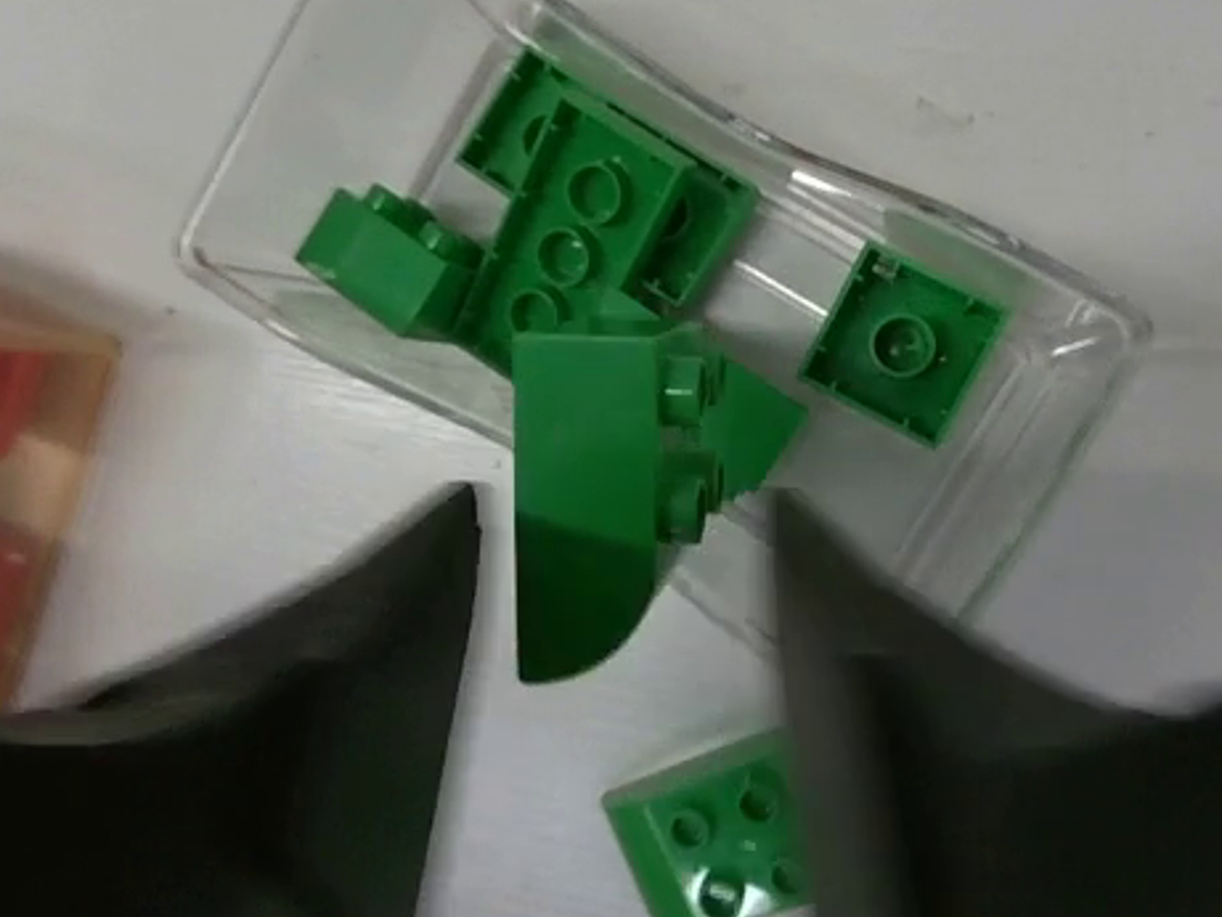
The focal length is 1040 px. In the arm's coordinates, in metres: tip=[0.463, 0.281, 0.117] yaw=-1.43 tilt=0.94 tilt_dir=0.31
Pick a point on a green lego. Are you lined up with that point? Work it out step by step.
Green lego: pixel (706, 836)
Spot straight below the gripper: (621, 510)
Error right in the picture: about -0.003 m
Error up in the picture: about -0.073 m
Picture right, in the arm's axes = (cos(yaw), sin(yaw)) = (cos(-1.43), sin(-1.43)) = (0.140, -0.990)
Picture up, in the arm's axes = (-sin(yaw), cos(yaw)) = (0.990, 0.140)
Move = error right * picture right + error up * picture up = -0.003 * (0.140, -0.990) + (-0.073) * (0.990, 0.140) = (-0.073, -0.007) m
Goal = tip + move = (0.463, 0.281) + (-0.073, -0.007) = (0.390, 0.274) m
Length of the move = sqrt((-0.073)^2 + (-0.007)^2) = 0.073 m
Lined up (within 0.02 m)? 0.073 >= 0.02, so no
